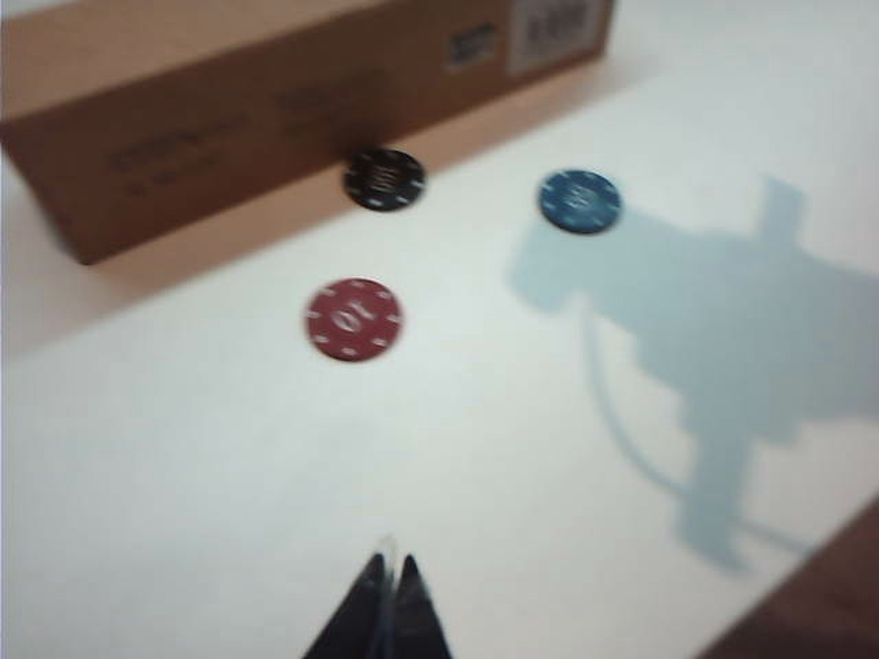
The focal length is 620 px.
what's the in-plane offset to the box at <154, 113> from the tool tip's line
Give it in m. A rough figure will do.

left 0.10 m / up 0.04 m

pointing line of jaws within 0.03 m of the red chip at <352, 316>
Yes or no?

no

The gripper tips — how far from the blue chip at <581, 202>? Give it in m. A rough figure will do.

approx. 0.23 m

Estimate depth: the black chip at <382, 177>. Give it in m. A rough figure will do.

approx. 0.29 m

Along the tool's pointing axis, how far past the tip is the red chip at <352, 316>? Give it in m. A rough figure will do.

approx. 0.15 m

Tell me if the tool tip is pointed at the black chip at <382, 177> with no more than 0.01 m of miss. Yes or no?

no

How far does the TCP still need to travel forward to reach the level of the box? Give it in m. A rough figure will do.

approx. 0.17 m

